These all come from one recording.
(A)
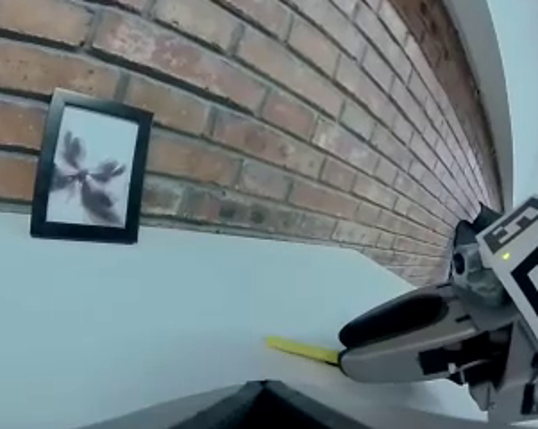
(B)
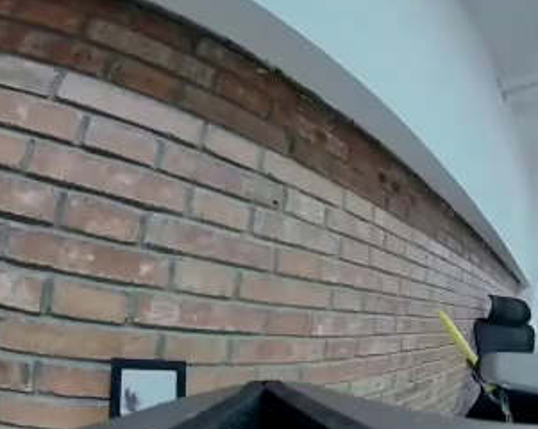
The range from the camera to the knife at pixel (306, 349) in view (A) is 210 mm.
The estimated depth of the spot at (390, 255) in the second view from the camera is 731 mm.
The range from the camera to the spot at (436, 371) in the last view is 904 mm.
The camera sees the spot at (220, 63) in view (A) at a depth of 329 mm.
